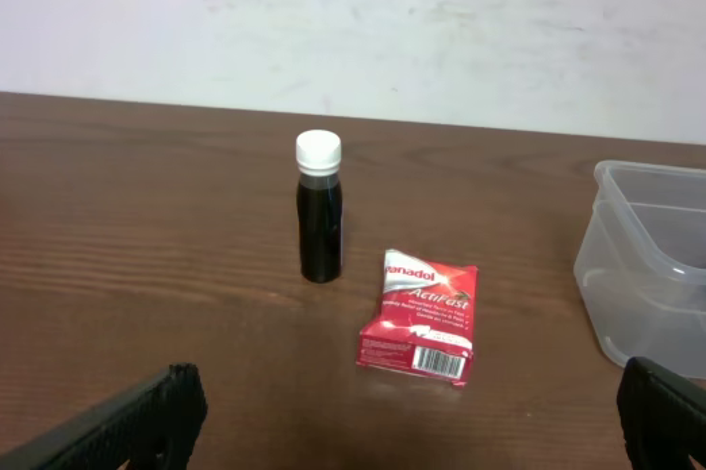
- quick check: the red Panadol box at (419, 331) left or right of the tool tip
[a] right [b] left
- a
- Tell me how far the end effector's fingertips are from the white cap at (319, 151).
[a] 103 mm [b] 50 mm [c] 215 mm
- c
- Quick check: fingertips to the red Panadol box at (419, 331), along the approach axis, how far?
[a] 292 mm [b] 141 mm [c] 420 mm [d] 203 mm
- b
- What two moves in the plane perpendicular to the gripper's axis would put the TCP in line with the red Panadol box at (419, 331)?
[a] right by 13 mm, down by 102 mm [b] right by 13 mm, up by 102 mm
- a
